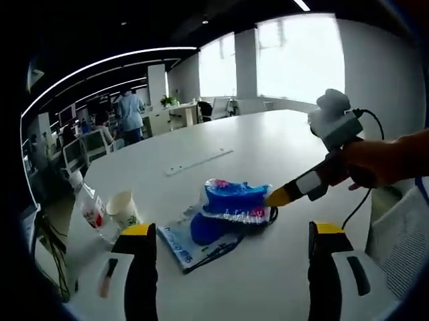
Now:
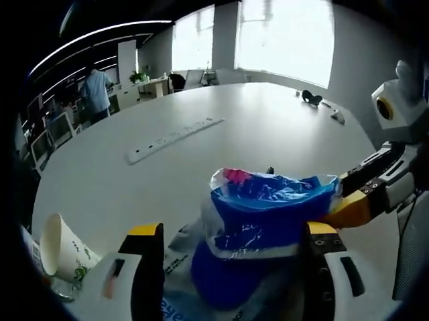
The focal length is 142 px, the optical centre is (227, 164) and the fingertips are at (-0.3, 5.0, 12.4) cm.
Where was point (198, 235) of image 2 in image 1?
[198, 209]
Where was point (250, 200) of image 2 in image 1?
[223, 192]
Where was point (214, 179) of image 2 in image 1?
[209, 182]
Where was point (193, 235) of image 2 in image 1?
[195, 209]
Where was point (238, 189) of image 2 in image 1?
[221, 189]
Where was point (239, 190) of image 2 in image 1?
[221, 189]
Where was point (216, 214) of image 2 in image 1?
[205, 196]
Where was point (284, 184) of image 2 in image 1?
[243, 187]
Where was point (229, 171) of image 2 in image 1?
[218, 180]
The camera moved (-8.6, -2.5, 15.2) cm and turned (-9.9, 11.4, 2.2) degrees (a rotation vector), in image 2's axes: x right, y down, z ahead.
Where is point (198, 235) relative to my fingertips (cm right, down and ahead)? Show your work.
In image 1: (198, 209)
Lens distortion: small
Corrected for the turn = (198, 209) rotated by (9.9, -11.4, -2.2) degrees = (170, 187)
Parallax in y = 187 - 235 = -48 px
Pixels from centre = 187 - 164 = 23 px
Depth = (focal length * move down - pixels from centre * move ahead) / parallax = (142 * (-2.5) - 23 * 15.2) / (-48) = (-355 - 349.6) / (-48) = -704.6 / (-48) = 14.7 cm
Right of the camera: about -3.4 cm
Down from the camera: about 8.1 cm
Offset = (right, down, depth) - fingertips = (-3.4, 8.1, 14.7) - (-0.3, 5.0, 12.4) = (-3.1, 3.1, 2.3) cm
Between the fingers? no
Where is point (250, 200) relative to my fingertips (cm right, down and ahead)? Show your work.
In image 1: (223, 192)
Lens distortion: small
Corrected for the turn = (223, 192) rotated by (9.9, -11.4, -2.2) degrees = (195, 168)
Parallax in x = 195 - 250 = -55 px
Pixels from centre = 195 - 227 = -32 px
Depth = (focal length * move right - pixels from centre * move ahead) / parallax = (142 * (-8.6) - (-32) * 15.2) / (-55) = (-1221.2 - (-486.4)) / (-55) = -734.8 / (-55) = 13.4 cm
Right of the camera = (x - centre x) * depth / focal length = (250 - 227) * 13.4 / 142 = 2.2 cm
Down from the camera = (y - centre y) * depth / focal length = (200 - 164) * 13.4 / 142 = 3.4 cm
Offset = (right, down, depth) - fingertips = (2.2, 3.4, 13.4) - (-0.3, 5.0, 12.4) = (2.5, -1.6, 1.0) cm
Between the fingers? maybe
